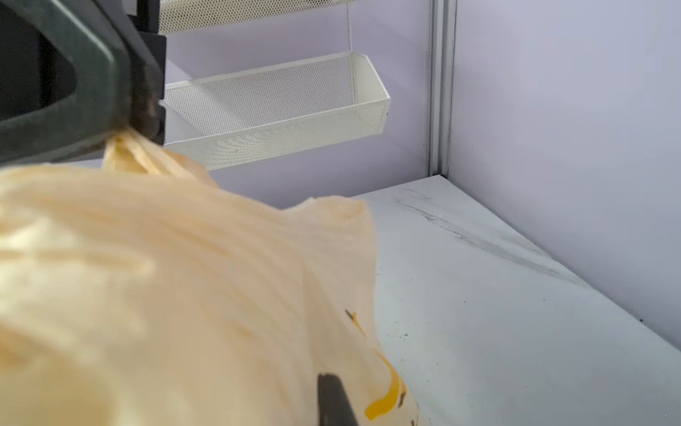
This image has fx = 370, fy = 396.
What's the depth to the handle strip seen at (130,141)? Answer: approximately 7.5 cm
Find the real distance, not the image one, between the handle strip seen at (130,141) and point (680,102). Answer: approximately 44.3 cm
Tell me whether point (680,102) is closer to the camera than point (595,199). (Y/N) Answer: Y
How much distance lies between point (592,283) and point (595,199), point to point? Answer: approximately 9.7 cm
